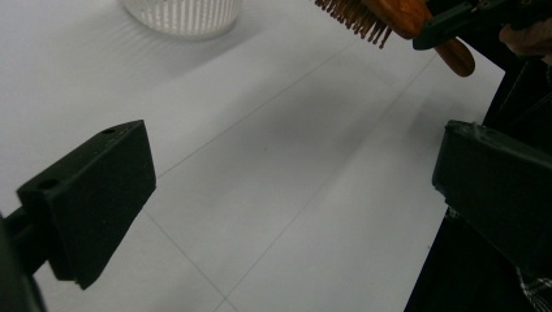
**Question:** Identify the one closer to the camera: pixel (x=380, y=190) or pixel (x=176, y=163).
[a] pixel (x=380, y=190)
[b] pixel (x=176, y=163)
**Answer:** b

**Question:** Which is nearer in depth, pixel (x=162, y=268) or pixel (x=297, y=33)?
[a] pixel (x=162, y=268)
[b] pixel (x=297, y=33)
**Answer:** a

**Question:** Tell me the distance from the viewpoint to pixel (x=414, y=282).
[a] 23.0 cm
[b] 41.0 cm
[c] 72.9 cm
**Answer:** a

